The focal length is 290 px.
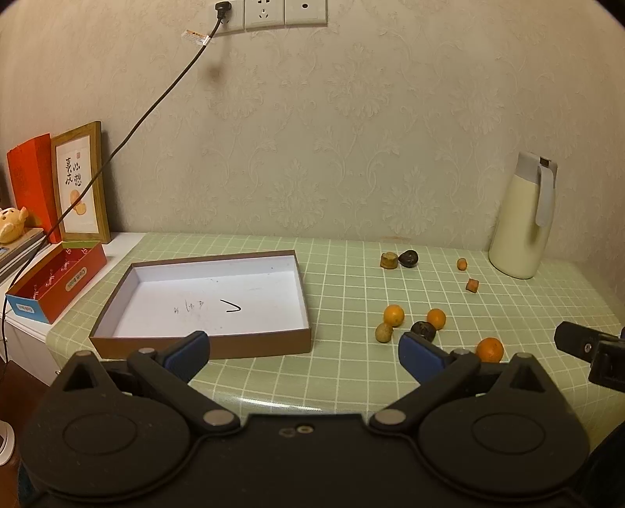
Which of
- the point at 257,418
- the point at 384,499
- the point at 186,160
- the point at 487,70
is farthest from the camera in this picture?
the point at 186,160

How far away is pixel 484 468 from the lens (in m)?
0.038

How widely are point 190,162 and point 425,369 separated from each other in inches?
26.99

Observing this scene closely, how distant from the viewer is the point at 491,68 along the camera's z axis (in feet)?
1.421

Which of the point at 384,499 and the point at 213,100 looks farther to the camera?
the point at 213,100

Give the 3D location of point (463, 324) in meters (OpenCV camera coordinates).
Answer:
(0.257, 0.099, 0.424)

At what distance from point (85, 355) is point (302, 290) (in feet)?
1.245

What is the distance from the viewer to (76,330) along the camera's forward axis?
39.4 centimetres

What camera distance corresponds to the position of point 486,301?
1.545ft

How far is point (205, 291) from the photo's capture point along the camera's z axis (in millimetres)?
503

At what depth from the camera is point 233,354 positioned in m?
0.368

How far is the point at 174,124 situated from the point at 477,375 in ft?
2.408

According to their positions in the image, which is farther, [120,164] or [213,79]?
[120,164]

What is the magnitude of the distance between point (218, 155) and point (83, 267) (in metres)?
0.404

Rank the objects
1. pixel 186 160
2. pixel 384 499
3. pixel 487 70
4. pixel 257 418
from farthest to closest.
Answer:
1. pixel 186 160
2. pixel 487 70
3. pixel 257 418
4. pixel 384 499

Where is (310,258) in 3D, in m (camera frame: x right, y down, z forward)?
(0.006, -0.011, 0.603)

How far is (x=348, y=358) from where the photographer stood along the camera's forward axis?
1.242 ft

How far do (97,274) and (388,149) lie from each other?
71.3 cm

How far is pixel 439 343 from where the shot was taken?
39.2 centimetres

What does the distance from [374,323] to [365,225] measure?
0.973 ft

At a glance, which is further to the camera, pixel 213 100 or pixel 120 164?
pixel 120 164

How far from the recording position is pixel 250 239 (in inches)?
26.61

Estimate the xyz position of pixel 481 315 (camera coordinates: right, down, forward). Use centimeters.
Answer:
(30.2, 8.9, 43.7)
